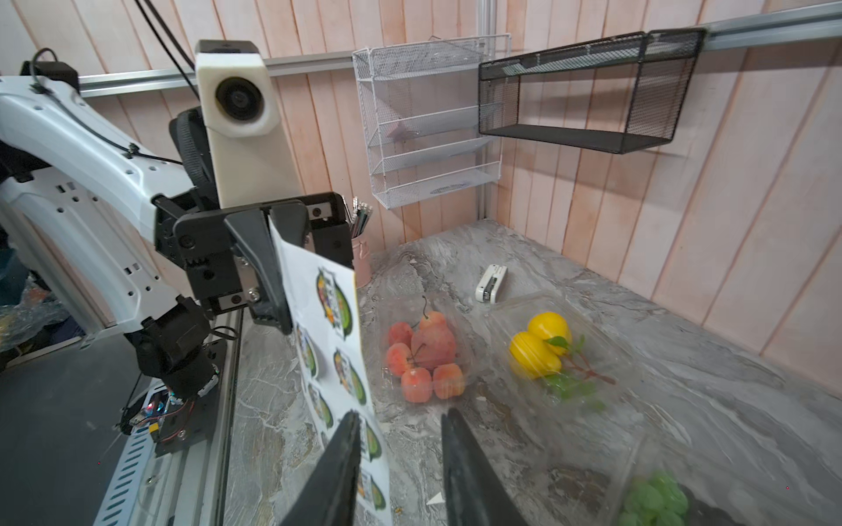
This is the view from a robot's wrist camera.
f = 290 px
In the robot's wrist image, does the tool tip move up or down to aim at the sticker sheet at (322, 287)?
A) up
B) down
-> A
Determine if the end effector, advanced 4.4 centimeters along its pointing direction, would still be short of the sticker sheet at (322, 287).
A) Yes
B) No
-> B
lateral offset of the sticker sheet at (322, 287) from the gripper fingers?
A) 2.8 centimeters to the left
B) 2.8 centimeters to the right
-> A
